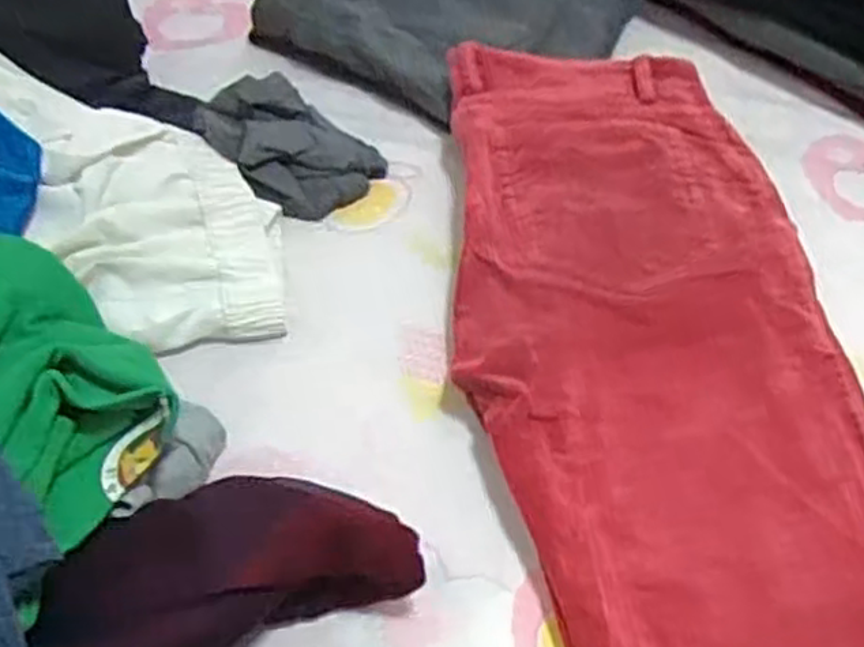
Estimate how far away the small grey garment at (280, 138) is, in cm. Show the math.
Endpoints: (217, 93), (355, 202)
True size ≈ 14.2 cm
Size in pixels = √((355 - 217)² + (202 - 93)²) = 176 px
Focal length ≈ 890 px
Depth = focal length · true size / size in pixels = 890 · 14.2 / 176 = 71.8 cm
